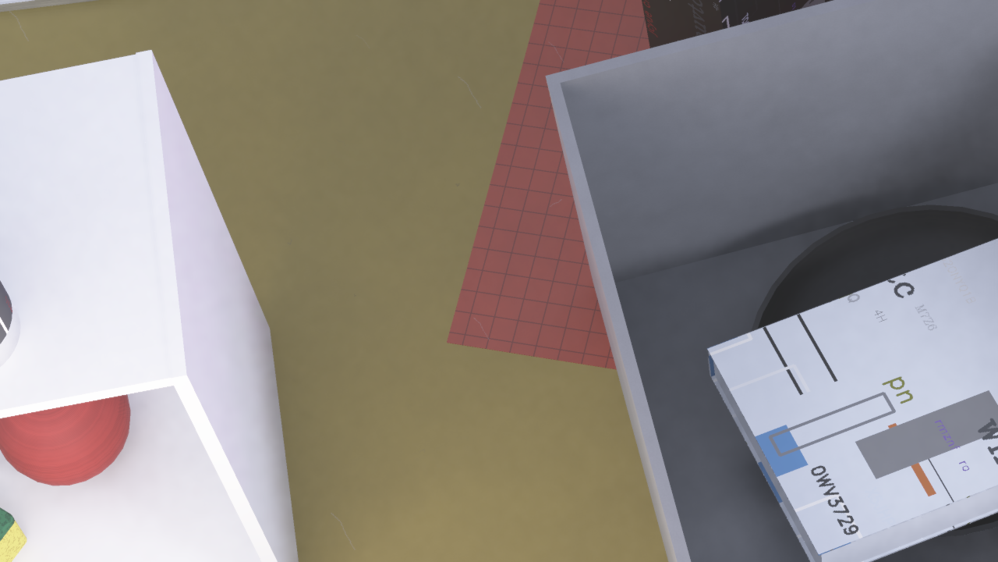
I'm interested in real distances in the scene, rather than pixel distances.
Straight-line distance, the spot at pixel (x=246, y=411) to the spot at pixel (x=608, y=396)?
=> 0.22 m
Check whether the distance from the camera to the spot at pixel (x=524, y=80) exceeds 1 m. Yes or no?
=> yes
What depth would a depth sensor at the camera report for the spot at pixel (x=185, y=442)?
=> 1.83 m
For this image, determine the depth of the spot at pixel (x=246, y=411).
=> 1.70 m
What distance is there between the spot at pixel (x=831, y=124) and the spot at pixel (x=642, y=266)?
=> 0.15 m
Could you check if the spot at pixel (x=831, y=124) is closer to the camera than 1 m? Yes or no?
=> no
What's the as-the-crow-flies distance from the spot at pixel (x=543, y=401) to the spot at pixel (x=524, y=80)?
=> 0.21 m
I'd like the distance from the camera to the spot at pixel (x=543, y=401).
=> 1.82 m
